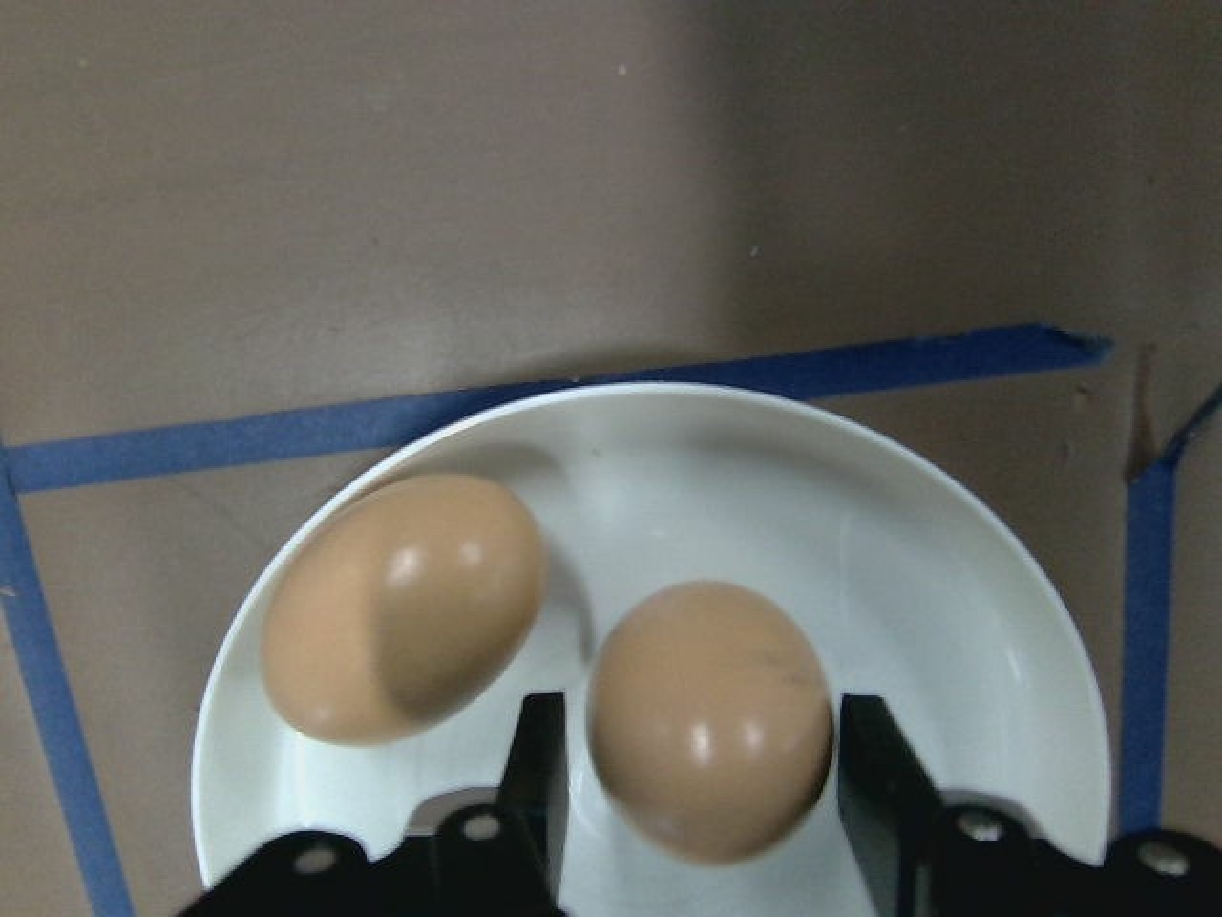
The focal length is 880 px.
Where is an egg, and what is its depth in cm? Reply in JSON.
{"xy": [709, 717], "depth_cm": 13.4}
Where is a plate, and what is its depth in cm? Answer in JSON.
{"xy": [955, 574], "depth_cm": 18.2}
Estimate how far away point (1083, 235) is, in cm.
17.5
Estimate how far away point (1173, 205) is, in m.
0.173
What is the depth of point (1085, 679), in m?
0.180
